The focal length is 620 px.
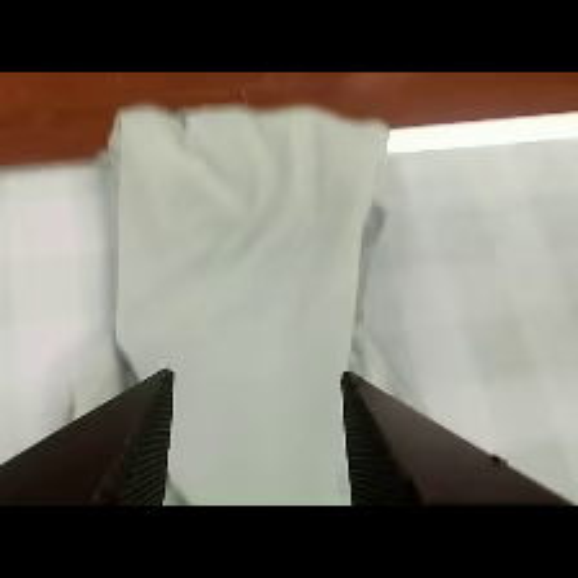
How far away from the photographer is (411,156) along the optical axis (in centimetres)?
42.3

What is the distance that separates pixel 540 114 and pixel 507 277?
0.14 metres

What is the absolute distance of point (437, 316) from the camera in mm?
385

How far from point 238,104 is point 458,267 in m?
0.18

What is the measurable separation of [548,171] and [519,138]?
31mm

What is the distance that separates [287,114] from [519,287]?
191mm

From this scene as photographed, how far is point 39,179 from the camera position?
390mm

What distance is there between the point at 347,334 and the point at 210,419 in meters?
0.10

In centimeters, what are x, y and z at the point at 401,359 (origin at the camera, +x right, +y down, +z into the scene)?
(7.9, 3.7, 37.3)

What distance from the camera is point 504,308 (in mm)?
392

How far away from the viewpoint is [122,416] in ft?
0.30

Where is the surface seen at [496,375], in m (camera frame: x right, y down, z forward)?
(0.139, 0.047, 0.378)

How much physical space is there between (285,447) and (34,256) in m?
0.19

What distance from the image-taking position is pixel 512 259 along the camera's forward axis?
405 millimetres

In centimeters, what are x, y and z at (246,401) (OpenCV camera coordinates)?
(-1.3, 5.8, 35.4)

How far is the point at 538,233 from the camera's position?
413 mm

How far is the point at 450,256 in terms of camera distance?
40.2 centimetres

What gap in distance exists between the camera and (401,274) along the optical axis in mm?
394
